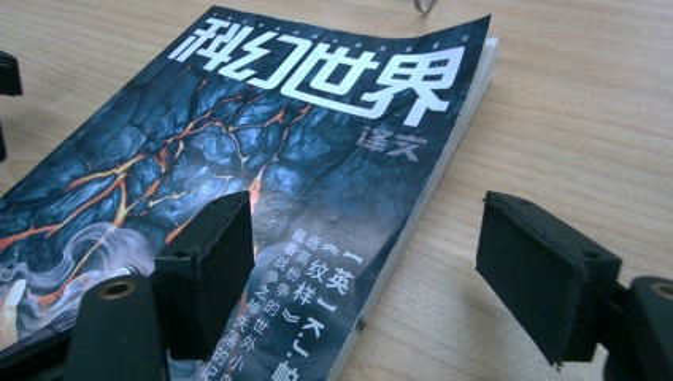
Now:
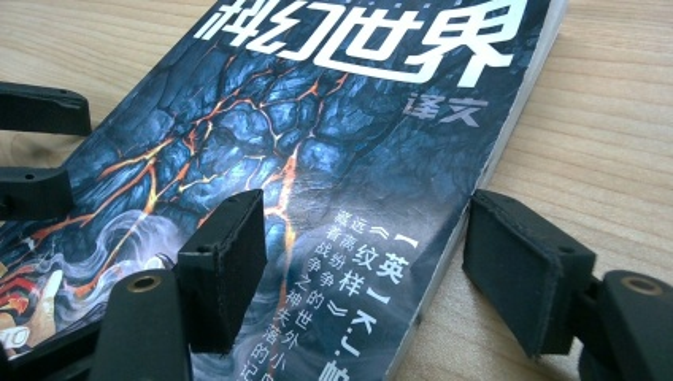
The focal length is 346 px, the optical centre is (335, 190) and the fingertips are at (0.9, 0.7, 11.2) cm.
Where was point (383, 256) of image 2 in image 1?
[332, 270]
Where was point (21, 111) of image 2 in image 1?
out of view
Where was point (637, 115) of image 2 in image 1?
[545, 155]
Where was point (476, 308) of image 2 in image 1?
[410, 315]
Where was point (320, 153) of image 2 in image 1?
[282, 176]
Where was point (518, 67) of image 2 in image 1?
[452, 113]
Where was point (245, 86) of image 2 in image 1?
[216, 109]
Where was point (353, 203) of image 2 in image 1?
[309, 223]
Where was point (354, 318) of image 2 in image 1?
[305, 324]
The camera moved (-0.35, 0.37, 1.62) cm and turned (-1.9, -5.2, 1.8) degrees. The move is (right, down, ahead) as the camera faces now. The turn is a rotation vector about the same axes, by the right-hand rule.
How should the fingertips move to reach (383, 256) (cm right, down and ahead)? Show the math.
Same point in image 1: (332, 270)
Lens distortion: small
With the camera's turn undone = (332, 270) rotated by (1.9, 5.2, -1.8) degrees = (366, 258)
Parallax in x = 366 - 383 = -17 px
Pixels from centre = 366 - 335 = 31 px
Depth = (focal length · move right - pixels from centre · move ahead) / parallax = (346 · (-0.35) - 31 · 1.62) / (-17) = (-121.1 - 50.22) / (-17) = -171.32 / (-17) = 10.1 cm
Right of the camera = (x - centre x) · depth / focal length = (383 - 335) · 10.1 / 346 = 1.4 cm
Down from the camera = (y - centre y) · depth / focal length = (256 - 190) · 10.1 / 346 = 1.9 cm
From the fingertips = (right, down, depth) - fingertips = (1.4, 1.9, 10.1) - (0.9, 0.7, 11.2) = (0.5, 1.2, -1.1) cm
Between the fingers? yes
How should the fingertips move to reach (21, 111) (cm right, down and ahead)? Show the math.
Same point in image 1: out of view, so can't triangulate
Estimated depth ≈ 17.2 cm
Right of the camera ≈ -15.8 cm
Down from the camera ≈ -3.9 cm
From the fingertips = (right, down, depth) - fingertips = (-15.8, -3.9, 17.2) - (0.9, 0.7, 11.2) = (-16.7, -4.6, 6.0) cm
Between the fingers? no
